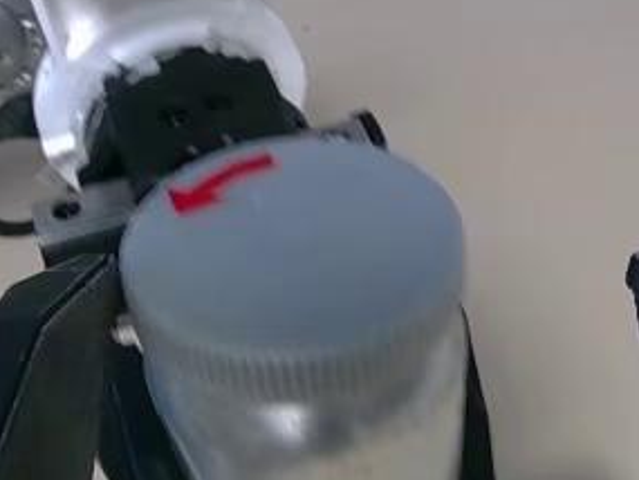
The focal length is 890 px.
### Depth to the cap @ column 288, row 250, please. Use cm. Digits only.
11.7

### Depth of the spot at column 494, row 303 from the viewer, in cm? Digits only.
39.3

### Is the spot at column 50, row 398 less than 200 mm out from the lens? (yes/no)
Yes

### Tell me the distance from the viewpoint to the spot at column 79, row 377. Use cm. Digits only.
10.7

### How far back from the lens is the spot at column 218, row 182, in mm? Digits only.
128

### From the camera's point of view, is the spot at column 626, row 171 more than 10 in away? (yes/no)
Yes

